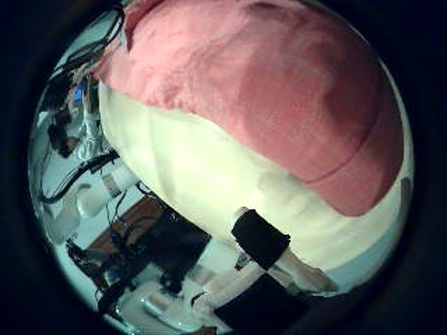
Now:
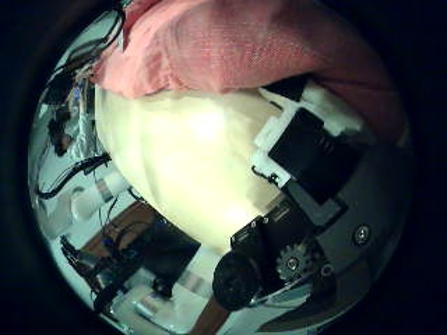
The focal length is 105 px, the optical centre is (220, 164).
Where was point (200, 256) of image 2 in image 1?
[211, 248]
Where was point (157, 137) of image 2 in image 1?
[169, 125]
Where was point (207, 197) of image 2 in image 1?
[221, 184]
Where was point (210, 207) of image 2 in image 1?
[224, 194]
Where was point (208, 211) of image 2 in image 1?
[222, 199]
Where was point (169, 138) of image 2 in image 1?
[183, 125]
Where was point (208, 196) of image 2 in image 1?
[223, 182]
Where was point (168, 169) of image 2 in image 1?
[180, 158]
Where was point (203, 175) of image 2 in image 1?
[218, 160]
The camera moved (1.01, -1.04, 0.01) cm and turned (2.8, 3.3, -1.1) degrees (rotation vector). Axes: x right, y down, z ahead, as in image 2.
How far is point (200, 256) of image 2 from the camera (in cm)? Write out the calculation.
In image 1: (211, 248)
Lens distortion: too large to triangulate
Estimated depth ≈ 21.7 cm
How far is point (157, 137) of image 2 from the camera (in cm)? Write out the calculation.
In image 1: (169, 125)
Lens distortion: too large to triangulate
Estimated depth ≈ 12.3 cm
